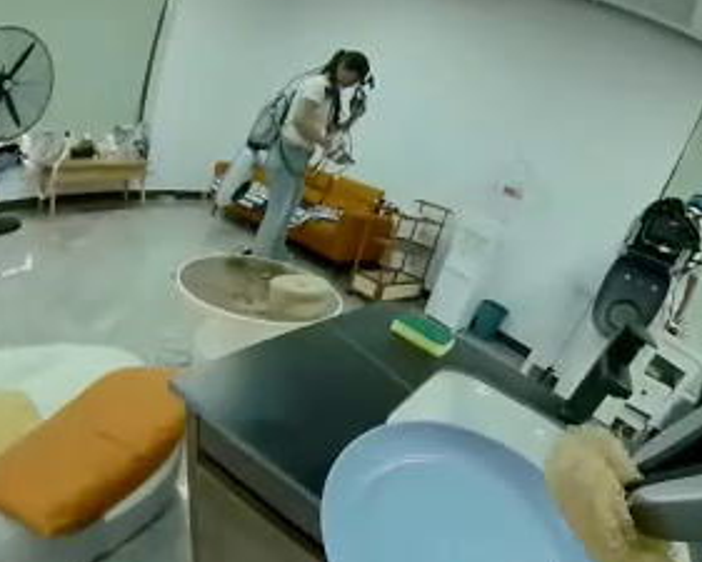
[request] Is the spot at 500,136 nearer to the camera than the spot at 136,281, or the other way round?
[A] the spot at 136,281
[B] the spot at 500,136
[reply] A
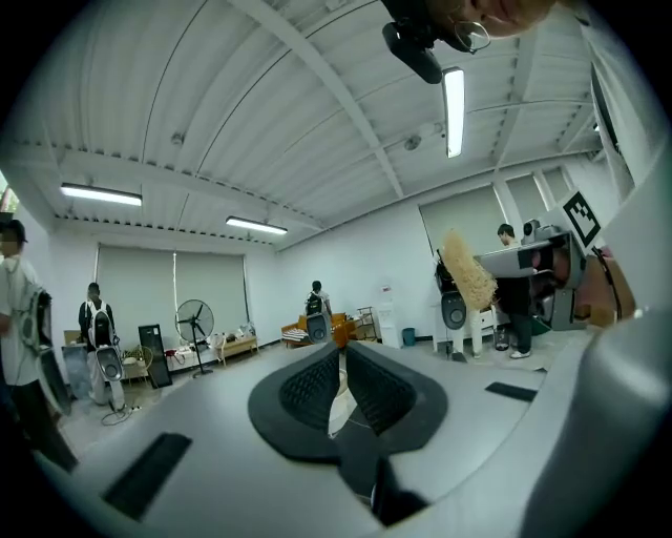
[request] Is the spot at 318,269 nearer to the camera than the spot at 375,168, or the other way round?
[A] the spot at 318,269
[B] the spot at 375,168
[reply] B
